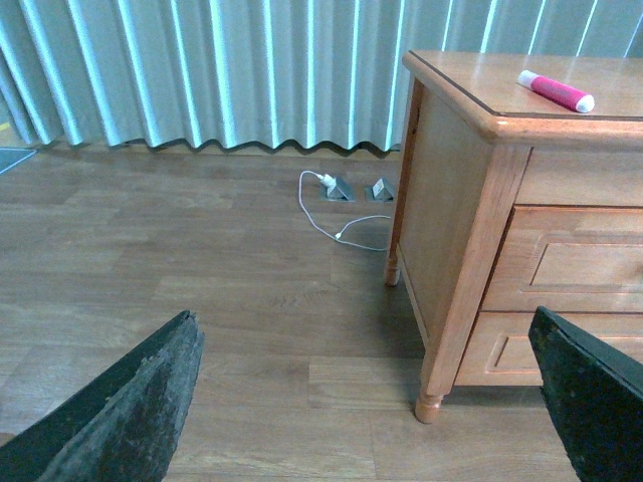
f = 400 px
1. Roughly how far is the wood-plank floor @ (201, 260) from the spot at (263, 435) in the actual scene? Roughly is fine.
538 mm
2. In this picture, how far from the camera is the wood-plank floor @ (201, 260)? Roughly is fine.
1060 mm
3. What is the depth value of the spot at (625, 209)? Roughly is fine.
428 mm
4. What's the as-the-crow-flies distance from the spot at (368, 227) to the spot at (90, 23)? Roughly is fine.
1236 mm
5. distance from camera to the spot at (90, 23)? Roughly is fine.
1422 mm
